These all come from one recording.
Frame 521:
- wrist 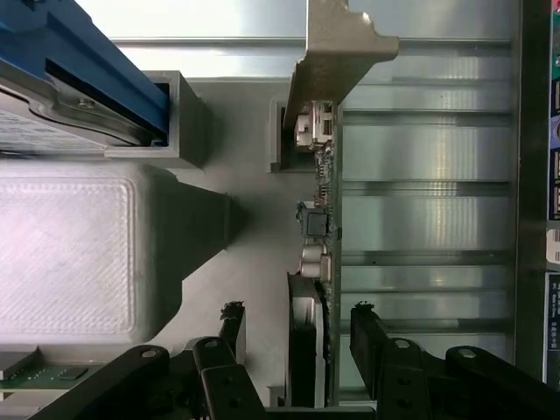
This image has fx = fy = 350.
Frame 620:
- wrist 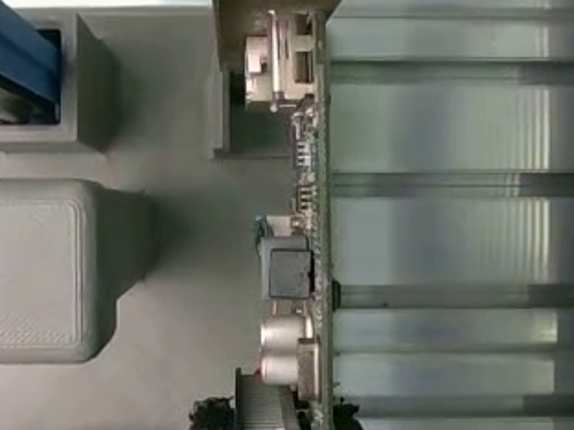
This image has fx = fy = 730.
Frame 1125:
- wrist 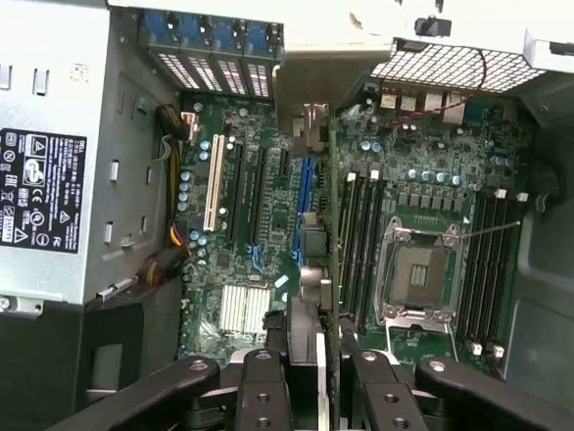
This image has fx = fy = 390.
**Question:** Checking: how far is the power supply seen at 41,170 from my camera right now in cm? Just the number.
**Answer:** 20.8

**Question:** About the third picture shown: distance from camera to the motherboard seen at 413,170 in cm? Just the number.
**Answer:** 35.0

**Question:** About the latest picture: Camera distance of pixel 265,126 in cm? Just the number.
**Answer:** 35.3

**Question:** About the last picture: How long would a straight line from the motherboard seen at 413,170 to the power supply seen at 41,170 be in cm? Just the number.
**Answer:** 28.7

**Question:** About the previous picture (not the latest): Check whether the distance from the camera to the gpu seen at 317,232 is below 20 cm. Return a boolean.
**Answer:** True

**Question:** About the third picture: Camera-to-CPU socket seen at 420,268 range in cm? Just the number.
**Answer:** 36.0

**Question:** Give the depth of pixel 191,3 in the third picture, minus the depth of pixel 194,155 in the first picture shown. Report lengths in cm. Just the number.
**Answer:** 3.1

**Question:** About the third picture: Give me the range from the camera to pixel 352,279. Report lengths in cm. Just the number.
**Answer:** 35.7

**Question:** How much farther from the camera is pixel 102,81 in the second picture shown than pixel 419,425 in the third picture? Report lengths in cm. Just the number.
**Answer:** 15.5

